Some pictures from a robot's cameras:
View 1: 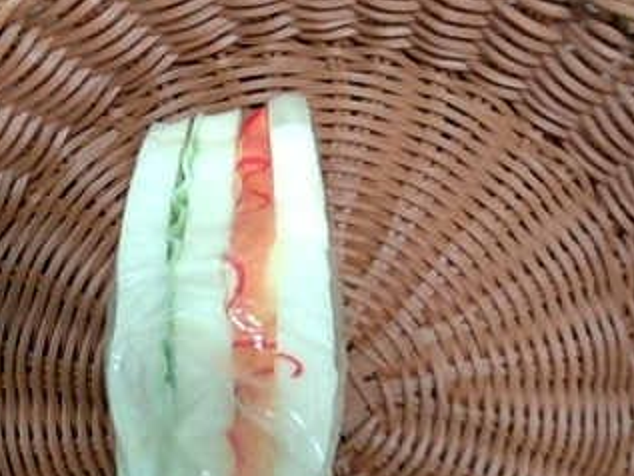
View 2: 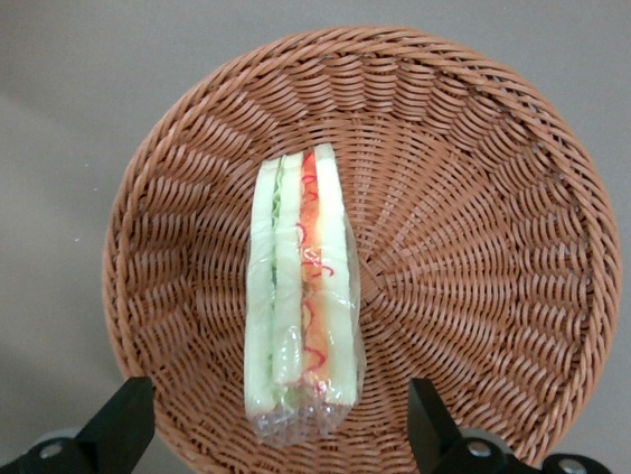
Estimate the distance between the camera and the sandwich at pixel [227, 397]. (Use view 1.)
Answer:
About 0.152 m from the camera.
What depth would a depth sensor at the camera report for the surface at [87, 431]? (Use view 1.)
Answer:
I'd say 0.239 m.
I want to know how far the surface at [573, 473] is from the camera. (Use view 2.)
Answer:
0.092 m from the camera.
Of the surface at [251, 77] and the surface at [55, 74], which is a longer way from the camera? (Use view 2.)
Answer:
The surface at [55, 74] is the farther one.
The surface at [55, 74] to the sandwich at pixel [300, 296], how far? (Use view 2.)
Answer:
Close to 0.238 m.
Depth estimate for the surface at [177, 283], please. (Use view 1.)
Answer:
About 0.165 m from the camera.
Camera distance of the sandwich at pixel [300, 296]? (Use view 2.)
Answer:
Depth: 0.189 m.
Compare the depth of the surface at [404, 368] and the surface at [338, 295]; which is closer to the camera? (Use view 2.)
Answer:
The surface at [338, 295], by the look of it.
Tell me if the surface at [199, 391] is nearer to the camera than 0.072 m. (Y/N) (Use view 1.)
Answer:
N
